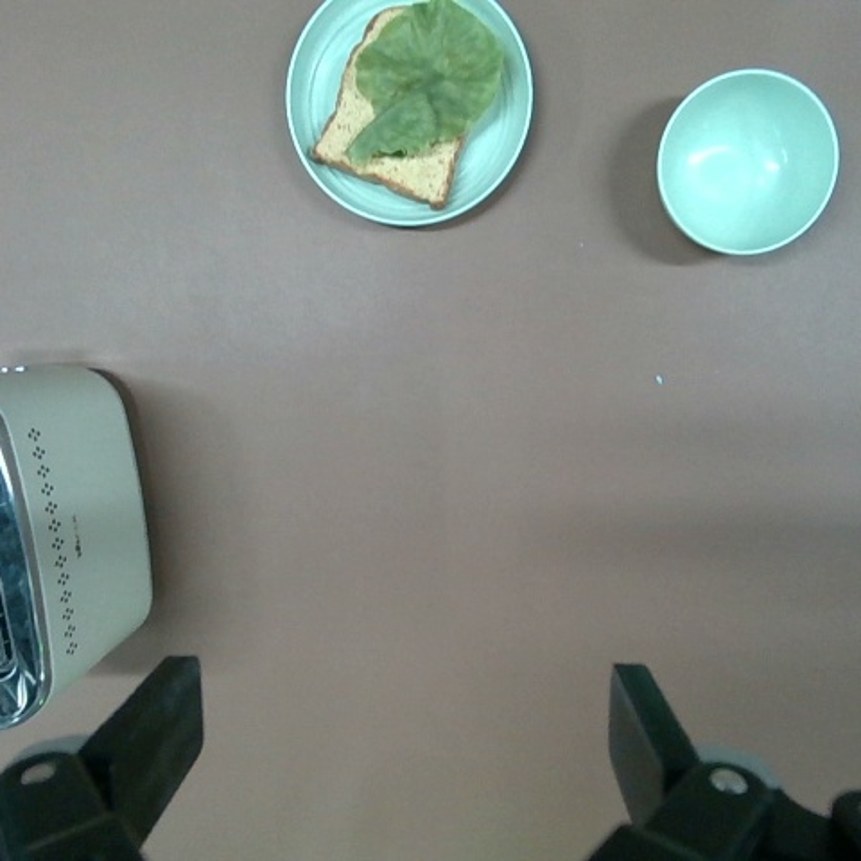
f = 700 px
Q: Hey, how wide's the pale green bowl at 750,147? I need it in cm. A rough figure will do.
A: 14 centimetres.
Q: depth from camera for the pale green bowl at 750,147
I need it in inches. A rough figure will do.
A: 22 inches.
